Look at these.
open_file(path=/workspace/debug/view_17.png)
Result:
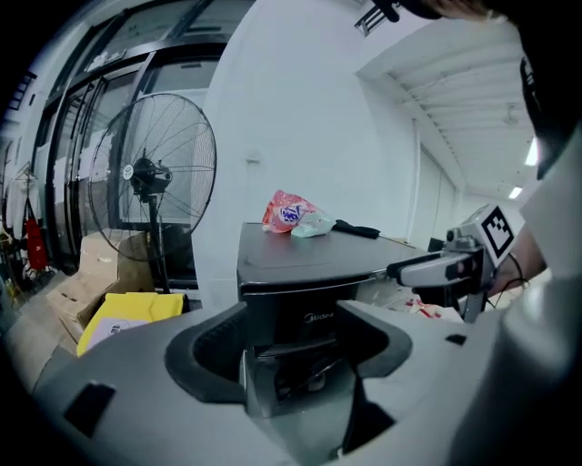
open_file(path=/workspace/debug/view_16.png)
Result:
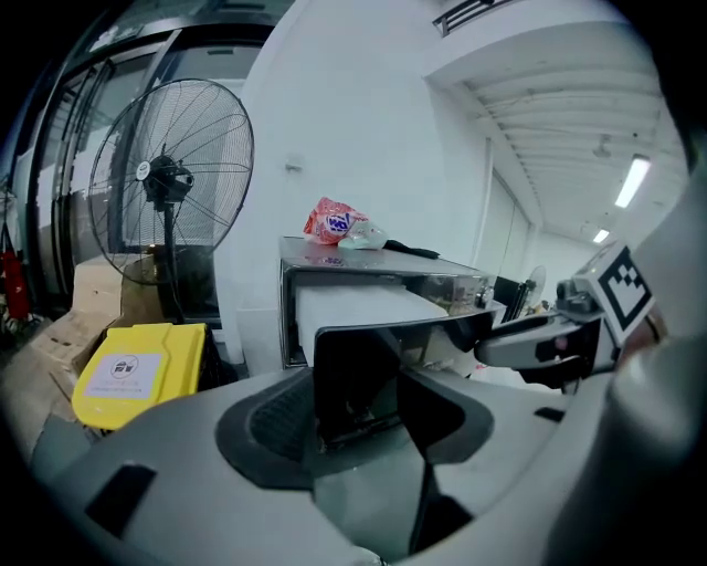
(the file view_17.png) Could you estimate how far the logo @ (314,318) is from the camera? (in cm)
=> approx. 16.2 cm
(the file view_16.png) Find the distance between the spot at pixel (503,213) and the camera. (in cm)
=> approx. 211.9 cm
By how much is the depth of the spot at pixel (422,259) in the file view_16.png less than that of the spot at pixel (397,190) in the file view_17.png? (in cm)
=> 80.3 cm
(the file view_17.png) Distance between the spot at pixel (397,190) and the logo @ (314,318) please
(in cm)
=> approx. 176.0 cm
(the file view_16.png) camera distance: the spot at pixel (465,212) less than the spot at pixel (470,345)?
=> no
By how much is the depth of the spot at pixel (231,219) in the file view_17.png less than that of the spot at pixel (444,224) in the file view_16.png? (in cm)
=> 49.8 cm
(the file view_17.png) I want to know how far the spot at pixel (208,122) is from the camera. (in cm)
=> approx. 41.6 cm
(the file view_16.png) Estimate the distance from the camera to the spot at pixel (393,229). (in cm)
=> approx. 111.9 cm
